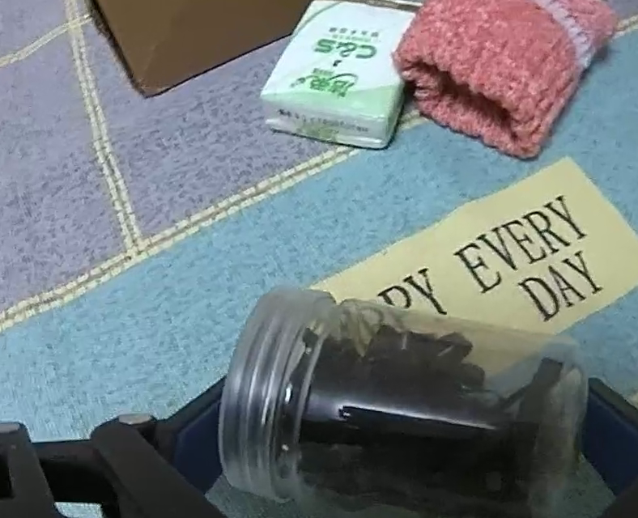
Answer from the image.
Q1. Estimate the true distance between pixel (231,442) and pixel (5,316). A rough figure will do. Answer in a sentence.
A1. Pixel (5,316) lies at a distance from pixel (231,442) of about 12 cm.

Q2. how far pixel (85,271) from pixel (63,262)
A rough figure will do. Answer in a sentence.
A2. The segment joining pixel (85,271) and pixel (63,262) has a length of 1 cm.

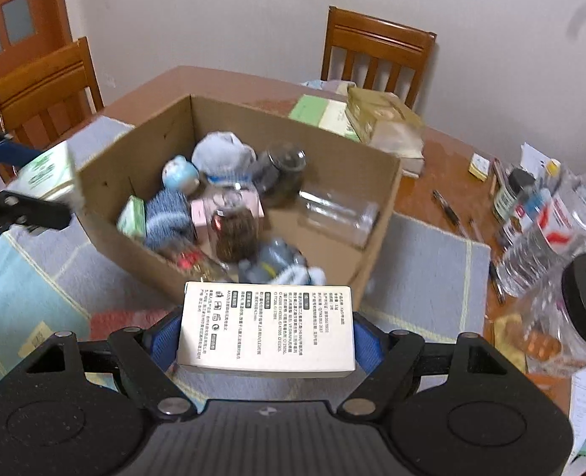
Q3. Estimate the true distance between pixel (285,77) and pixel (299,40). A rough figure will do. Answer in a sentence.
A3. Pixel (299,40) lies at a distance from pixel (285,77) of about 19 cm.

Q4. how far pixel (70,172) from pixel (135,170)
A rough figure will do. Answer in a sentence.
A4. The segment joining pixel (70,172) and pixel (135,170) has a length of 19 cm.

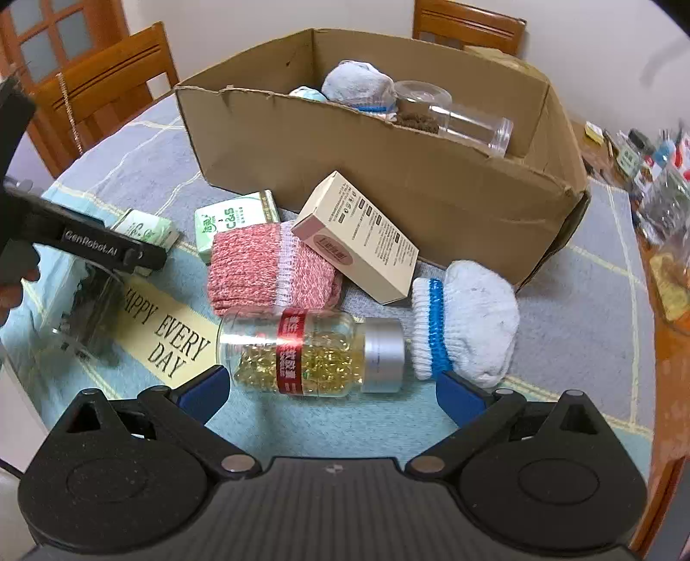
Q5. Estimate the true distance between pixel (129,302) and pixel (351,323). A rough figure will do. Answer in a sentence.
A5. Pixel (351,323) lies at a distance from pixel (129,302) of about 17 cm.

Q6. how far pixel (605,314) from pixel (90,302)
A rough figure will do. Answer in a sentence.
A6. The segment joining pixel (605,314) and pixel (90,302) has a length of 39 cm.

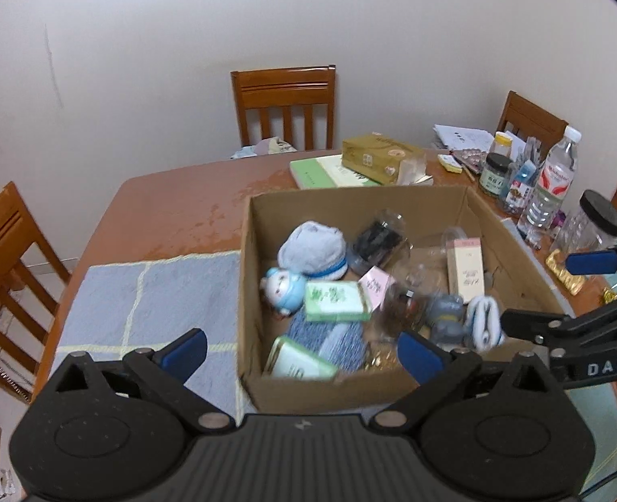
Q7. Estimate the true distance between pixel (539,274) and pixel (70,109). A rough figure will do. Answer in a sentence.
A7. Pixel (70,109) lies at a distance from pixel (539,274) of about 150 cm.

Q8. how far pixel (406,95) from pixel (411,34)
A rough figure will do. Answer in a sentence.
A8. The segment joining pixel (406,95) and pixel (411,34) has a length of 28 cm.

